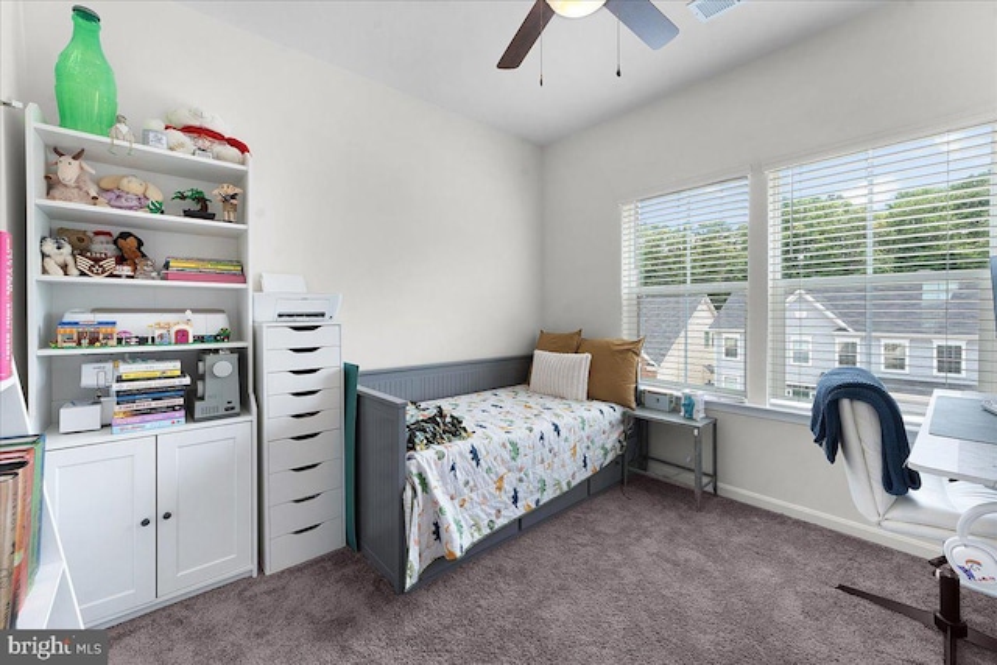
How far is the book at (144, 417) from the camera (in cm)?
175.7
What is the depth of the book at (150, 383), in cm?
176.3
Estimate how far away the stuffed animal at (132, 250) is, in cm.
191.2
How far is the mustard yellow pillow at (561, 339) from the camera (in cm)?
342.6
